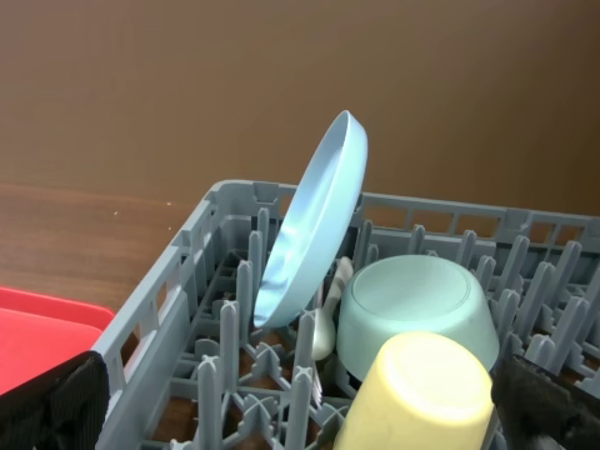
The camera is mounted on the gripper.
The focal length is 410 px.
3D dist the white spoon near (324,331) to the cup near (424,394) ... 12.7 centimetres
3D dist pixel (428,263) to the upturned bowl near (418,311) ... 6.1 centimetres
3D dist the plate near (318,225) to pixel (323,189) ... 12.5 centimetres
3D dist pixel (173,369) to pixel (183,294) ... 5.7 centimetres
3D dist pixel (218,141) to pixel (398,401) ... 47.9 centimetres
sensor-to-cup near (424,394) distance ... 18.2 centimetres
